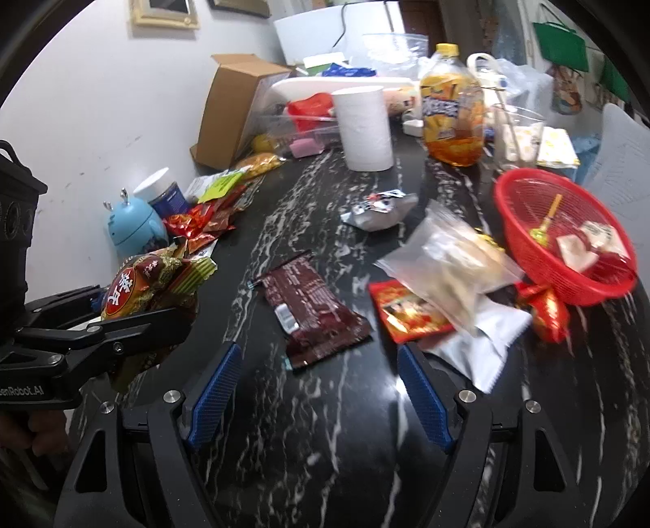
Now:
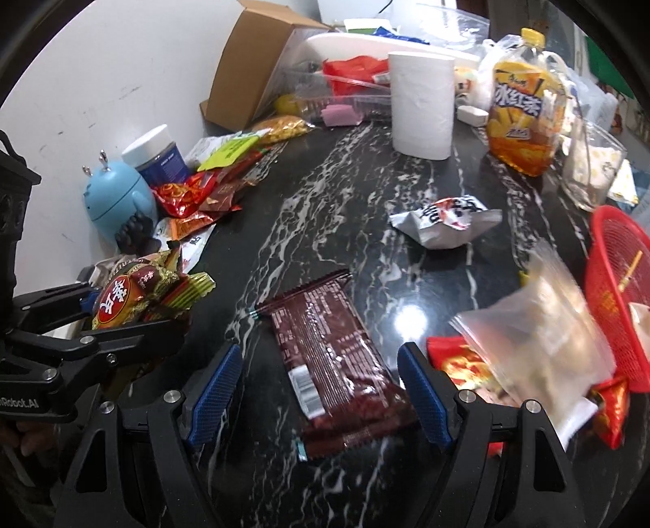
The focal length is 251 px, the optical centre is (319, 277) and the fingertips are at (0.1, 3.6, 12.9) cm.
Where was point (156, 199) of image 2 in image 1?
[167, 226]
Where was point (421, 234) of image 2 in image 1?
[357, 220]
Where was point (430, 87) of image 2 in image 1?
[364, 115]
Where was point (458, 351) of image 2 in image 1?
[389, 285]
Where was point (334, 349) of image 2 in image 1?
[302, 291]
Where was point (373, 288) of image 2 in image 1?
[331, 262]
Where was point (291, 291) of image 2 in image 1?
[275, 268]
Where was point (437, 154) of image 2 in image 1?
[379, 166]
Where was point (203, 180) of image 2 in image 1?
[202, 210]
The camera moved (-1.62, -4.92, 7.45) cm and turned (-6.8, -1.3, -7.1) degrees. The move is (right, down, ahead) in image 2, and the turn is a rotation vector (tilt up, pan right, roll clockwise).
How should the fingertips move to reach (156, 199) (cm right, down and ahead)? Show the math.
Match in image 1: (167, 226)
Lens distortion: too large to triangulate
Depth by eye ~ 24.7 cm
Right of the camera ~ -19.8 cm
Down from the camera ~ -9.5 cm
Offset = (right, down, depth) - fingertips = (-19.8, -9.5, 24.7) - (0.1, 3.6, 12.9) = (-19.9, -13.1, 11.8) cm
Between the fingers? no
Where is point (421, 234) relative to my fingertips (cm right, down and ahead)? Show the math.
Match in image 1: (357, 220)
Lens distortion: too large to triangulate
Depth by eye ~ 15.0 cm
Right of the camera ~ 6.5 cm
Down from the camera ~ -2.7 cm
Offset = (right, down, depth) - fingertips = (6.5, -2.7, 15.0) - (0.1, 3.6, 12.9) = (6.4, -6.3, 2.1) cm
Between the fingers? no
